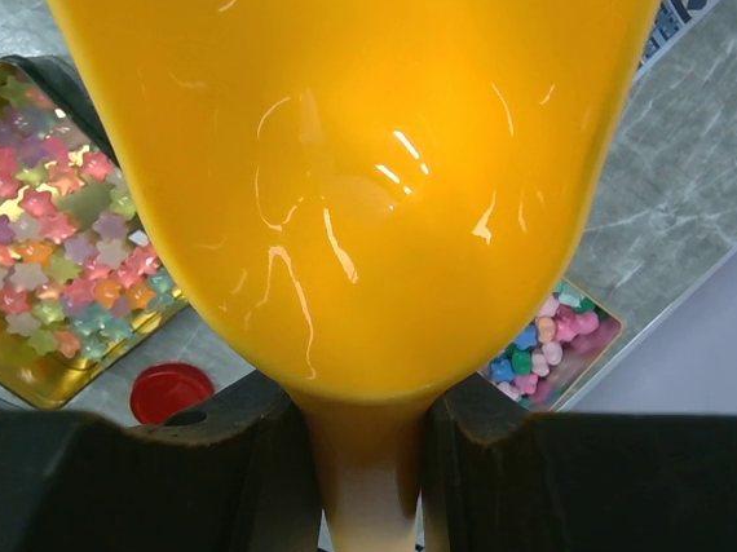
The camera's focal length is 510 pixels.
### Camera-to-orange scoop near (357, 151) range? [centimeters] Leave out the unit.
6.4

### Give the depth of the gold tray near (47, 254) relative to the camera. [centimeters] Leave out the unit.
36.0

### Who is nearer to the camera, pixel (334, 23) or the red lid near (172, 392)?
pixel (334, 23)

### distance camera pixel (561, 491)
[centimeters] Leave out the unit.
3.0

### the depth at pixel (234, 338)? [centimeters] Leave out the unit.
7.4

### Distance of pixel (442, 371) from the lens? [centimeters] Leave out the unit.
7.4

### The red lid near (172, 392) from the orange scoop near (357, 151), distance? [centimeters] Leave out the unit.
40.1

